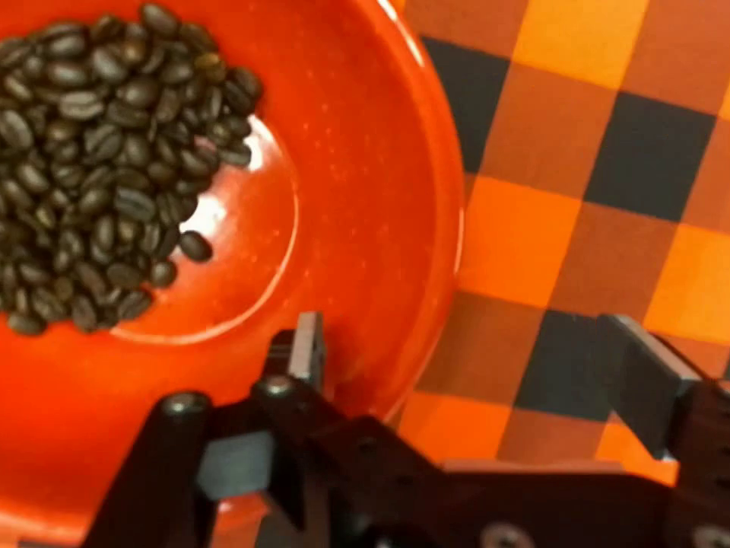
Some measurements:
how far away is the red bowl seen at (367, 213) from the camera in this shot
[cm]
Approximately 16.5 centimeters.
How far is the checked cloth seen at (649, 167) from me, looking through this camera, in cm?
Approximately 20.4 centimeters.
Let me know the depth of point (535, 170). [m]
Approximately 0.197 meters.
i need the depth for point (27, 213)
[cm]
Approximately 16.1 centimeters.
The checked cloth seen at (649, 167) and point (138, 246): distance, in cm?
Approximately 17.9 centimeters.
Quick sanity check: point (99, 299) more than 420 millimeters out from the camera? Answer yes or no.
No.
